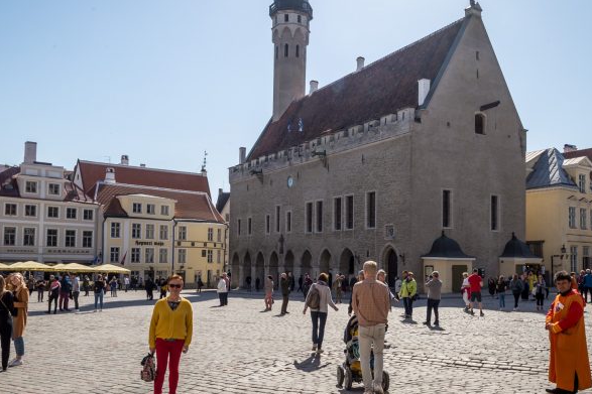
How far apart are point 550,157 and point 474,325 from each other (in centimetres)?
3376

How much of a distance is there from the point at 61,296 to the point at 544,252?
33.3 meters

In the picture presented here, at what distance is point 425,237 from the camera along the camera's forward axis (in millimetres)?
36592

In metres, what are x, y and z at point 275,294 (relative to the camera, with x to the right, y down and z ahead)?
(-1.32, 6.40, 41.80)

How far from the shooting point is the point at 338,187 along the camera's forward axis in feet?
141

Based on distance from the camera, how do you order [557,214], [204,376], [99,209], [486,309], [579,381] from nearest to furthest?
1. [579,381]
2. [204,376]
3. [486,309]
4. [557,214]
5. [99,209]

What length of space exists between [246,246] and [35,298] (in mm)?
23102

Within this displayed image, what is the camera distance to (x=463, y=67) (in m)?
39.6

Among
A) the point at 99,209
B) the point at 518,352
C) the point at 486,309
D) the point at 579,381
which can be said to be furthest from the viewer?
the point at 99,209

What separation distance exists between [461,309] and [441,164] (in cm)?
1480

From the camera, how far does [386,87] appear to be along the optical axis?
43793 mm

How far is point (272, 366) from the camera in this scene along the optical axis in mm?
10453

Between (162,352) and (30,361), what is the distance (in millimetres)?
4493

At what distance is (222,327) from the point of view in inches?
681

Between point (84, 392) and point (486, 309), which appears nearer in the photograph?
point (84, 392)

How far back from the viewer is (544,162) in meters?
47.8

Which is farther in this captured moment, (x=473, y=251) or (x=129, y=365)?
(x=473, y=251)

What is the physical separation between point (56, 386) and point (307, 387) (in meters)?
3.38

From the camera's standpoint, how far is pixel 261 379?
925cm

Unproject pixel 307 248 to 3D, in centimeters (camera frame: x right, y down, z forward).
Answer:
(79, 370, 4608)

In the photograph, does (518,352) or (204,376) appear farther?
(518,352)

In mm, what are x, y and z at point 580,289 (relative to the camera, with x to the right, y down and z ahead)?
(11975, 3915, 27444)

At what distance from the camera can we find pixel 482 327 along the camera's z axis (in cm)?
1701
